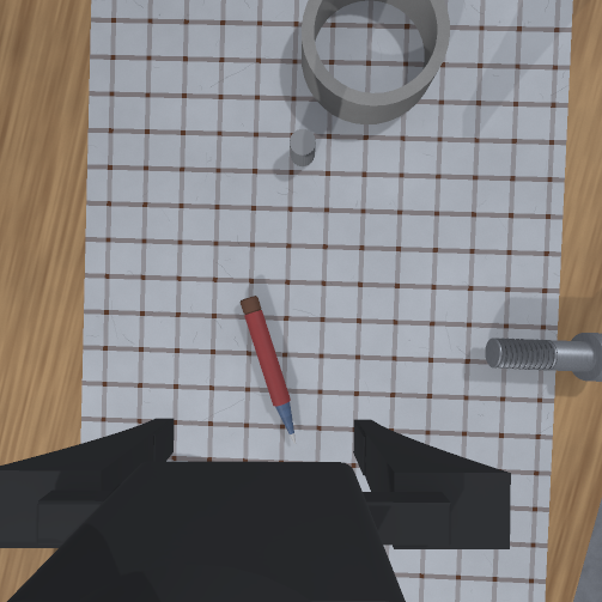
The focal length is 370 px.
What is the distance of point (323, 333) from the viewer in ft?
0.84

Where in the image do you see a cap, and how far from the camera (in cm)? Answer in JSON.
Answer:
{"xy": [302, 147], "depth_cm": 23.8}

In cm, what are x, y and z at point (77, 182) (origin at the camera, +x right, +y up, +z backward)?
(-15.6, 8.2, -25.8)

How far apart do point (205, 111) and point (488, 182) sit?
20.0 cm

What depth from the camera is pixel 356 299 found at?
0.840ft

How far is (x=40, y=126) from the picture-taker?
25.9cm

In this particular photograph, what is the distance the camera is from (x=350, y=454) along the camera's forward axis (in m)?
0.26

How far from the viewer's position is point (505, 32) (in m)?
0.26

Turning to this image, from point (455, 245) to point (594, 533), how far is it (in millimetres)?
1445

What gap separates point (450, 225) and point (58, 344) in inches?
11.24

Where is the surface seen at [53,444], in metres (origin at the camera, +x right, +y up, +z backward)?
(-0.175, -0.102, -0.256)

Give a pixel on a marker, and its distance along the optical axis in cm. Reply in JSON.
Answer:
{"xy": [268, 360], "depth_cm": 24.3}

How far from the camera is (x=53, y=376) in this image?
0.26 metres

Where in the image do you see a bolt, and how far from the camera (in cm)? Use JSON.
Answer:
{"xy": [579, 356], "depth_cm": 23.0}

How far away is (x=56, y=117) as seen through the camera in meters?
0.26

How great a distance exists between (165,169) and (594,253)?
0.984 feet

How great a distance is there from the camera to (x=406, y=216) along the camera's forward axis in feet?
0.84
